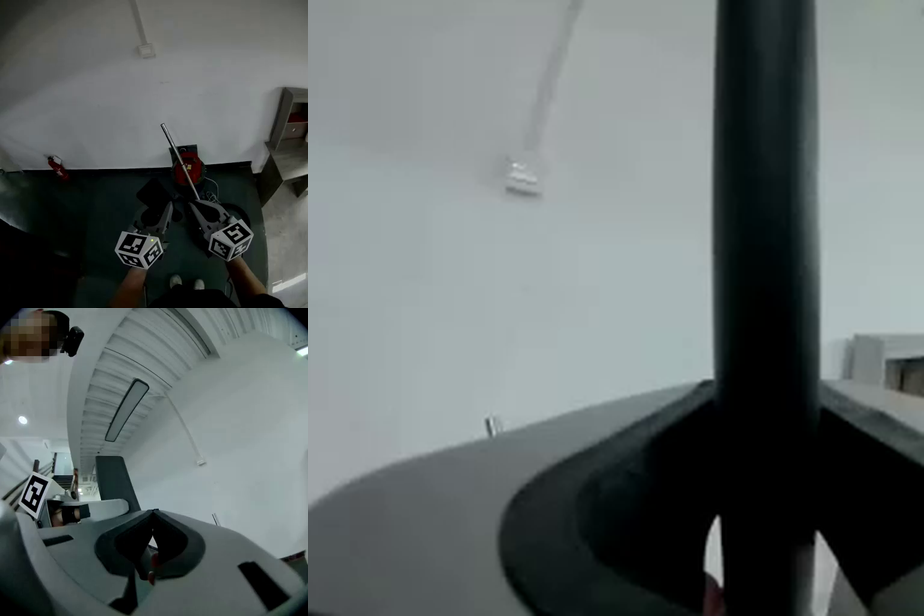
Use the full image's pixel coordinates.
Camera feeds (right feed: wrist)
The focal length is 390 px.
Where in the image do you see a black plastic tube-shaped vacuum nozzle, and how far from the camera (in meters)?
(766, 134), 0.065 meters

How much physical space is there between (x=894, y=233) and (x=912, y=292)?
0.888 feet

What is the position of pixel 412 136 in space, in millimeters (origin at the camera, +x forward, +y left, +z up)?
(892, 500, 367)

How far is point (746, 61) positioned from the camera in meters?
0.064

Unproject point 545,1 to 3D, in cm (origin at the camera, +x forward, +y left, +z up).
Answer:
(89.1, 25.0, 78.6)

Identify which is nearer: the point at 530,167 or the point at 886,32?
the point at 530,167

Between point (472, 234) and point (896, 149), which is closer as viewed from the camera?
point (472, 234)

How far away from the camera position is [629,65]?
3.147 feet

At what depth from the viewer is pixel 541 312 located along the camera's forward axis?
1.003 m

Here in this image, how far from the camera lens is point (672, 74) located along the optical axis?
0.984m

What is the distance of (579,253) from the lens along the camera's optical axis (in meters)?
1.003

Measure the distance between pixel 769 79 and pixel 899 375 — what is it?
59.79 inches

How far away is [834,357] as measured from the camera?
120.4cm

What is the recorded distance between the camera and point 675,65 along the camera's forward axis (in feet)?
3.218

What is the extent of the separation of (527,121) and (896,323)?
143.3 centimetres

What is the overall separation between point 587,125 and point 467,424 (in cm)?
77.9

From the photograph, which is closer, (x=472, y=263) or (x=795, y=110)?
(x=795, y=110)

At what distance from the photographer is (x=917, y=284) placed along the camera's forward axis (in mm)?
1272
